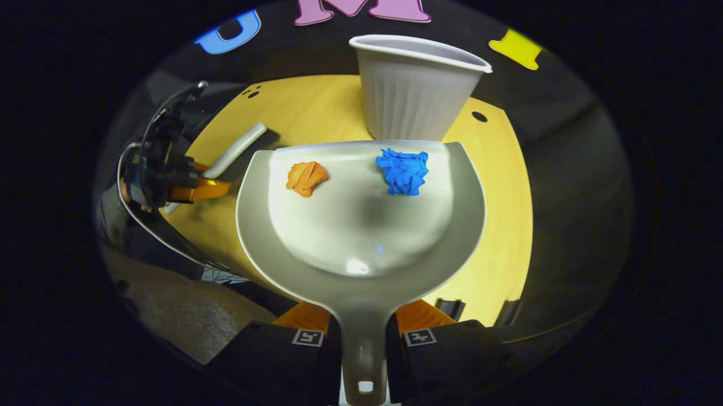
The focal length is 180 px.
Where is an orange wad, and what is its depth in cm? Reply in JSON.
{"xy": [305, 177], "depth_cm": 16.4}
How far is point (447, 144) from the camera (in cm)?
16.6
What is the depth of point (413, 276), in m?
0.13
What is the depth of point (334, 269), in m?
0.15
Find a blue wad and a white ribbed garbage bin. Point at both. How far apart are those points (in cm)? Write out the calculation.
Blue wad: pixel (403, 171), depth ~ 16.1 cm
White ribbed garbage bin: pixel (415, 93), depth ~ 16.7 cm
Gap in the image plane ~ 11.7 cm
Depth gap = 16.7 - 16.1 = 0.6 cm
Distance = sqrt(gap in the image plane**2 + depth gap**2) = sqrt(11.7**2 + 0.6**2) = 11.7 cm
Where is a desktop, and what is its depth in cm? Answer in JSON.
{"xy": [502, 225], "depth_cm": 27.5}
